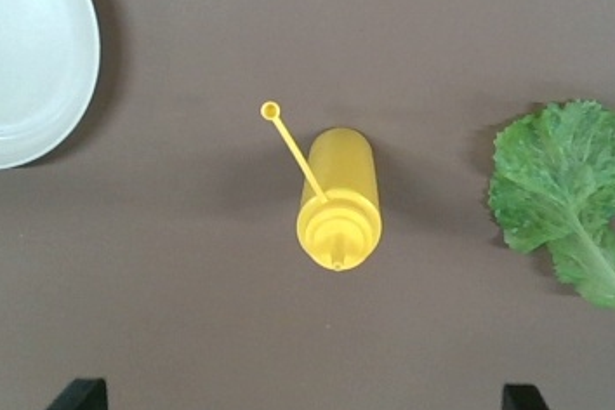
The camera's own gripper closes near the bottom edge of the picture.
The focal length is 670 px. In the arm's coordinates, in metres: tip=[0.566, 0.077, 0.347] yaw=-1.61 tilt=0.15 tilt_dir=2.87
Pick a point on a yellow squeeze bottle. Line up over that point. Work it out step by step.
Yellow squeeze bottle: pixel (341, 216)
Going straight down, the gripper lands at: (351, 111)
Offset right in the picture ≈ -0.002 m
Offset up in the picture ≈ -0.028 m
Picture right, in the arm's axes = (cos(yaw), sin(yaw)) = (cos(-1.61), sin(-1.61)) = (-0.039, -0.999)
Picture up, in the arm's axes = (-sin(yaw), cos(yaw)) = (0.999, -0.039)
Move = offset right · picture right + offset up · picture up = -0.002 · (-0.039, -0.999) + (-0.028) · (0.999, -0.039) = (-0.028, 0.003) m
Target = tip + move = (0.566, 0.077) + (-0.028, 0.003) = (0.538, 0.080) m
Length of the move = √((-0.028)² + 0.003²) = 0.028 m
Lined up before moving (within 0.02 m)? 0.028 ≥ 0.02, so no
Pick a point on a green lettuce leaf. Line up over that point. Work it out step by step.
Green lettuce leaf: pixel (568, 169)
Going straight down, the gripper lands at: (351, 111)
Offset right in the picture ≈ 0.158 m
Offset up in the picture ≈ -0.041 m
Picture right, in the arm's axes = (cos(yaw), sin(yaw)) = (cos(-1.61), sin(-1.61)) = (-0.039, -0.999)
Picture up, in the arm's axes = (-sin(yaw), cos(yaw)) = (0.999, -0.039)
Move = offset right · picture right + offset up · picture up = 0.158 · (-0.039, -0.999) + (-0.041) · (0.999, -0.039) = (-0.047, -0.156) m
Target = tip + move = (0.566, 0.077) + (-0.047, -0.156) = (0.519, -0.079) m
Length of the move = √((-0.047)² + (-0.156)²) = 0.163 m
Lined up before moving (within 0.02 m)? 0.163 ≥ 0.02, so no
